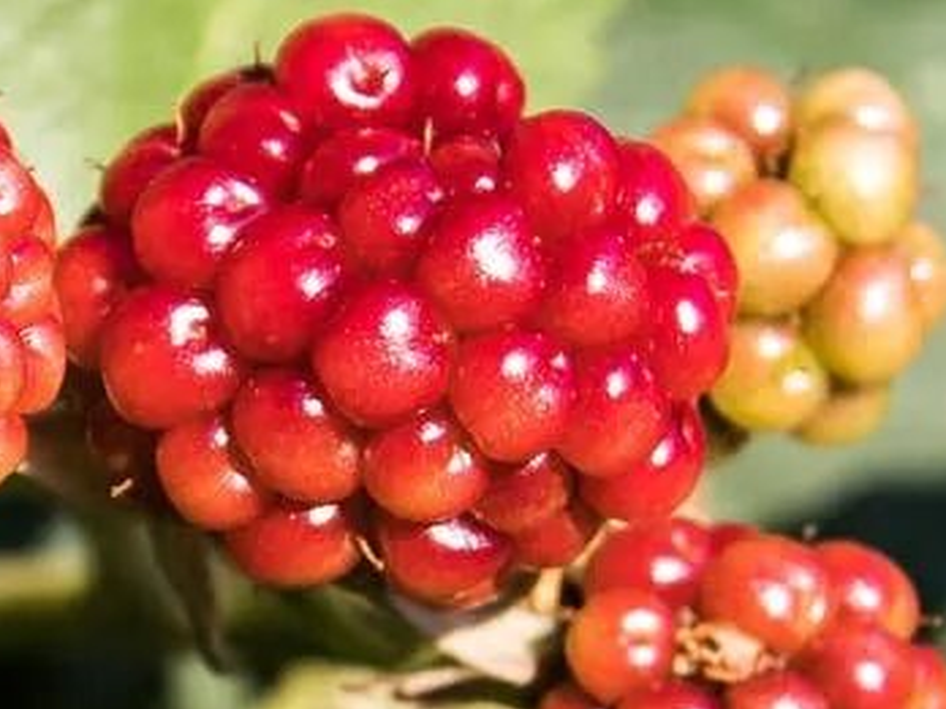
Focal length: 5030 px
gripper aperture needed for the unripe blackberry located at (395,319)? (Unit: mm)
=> About 19 millimeters.
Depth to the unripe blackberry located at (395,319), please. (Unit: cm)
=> 14.0 centimeters or so.
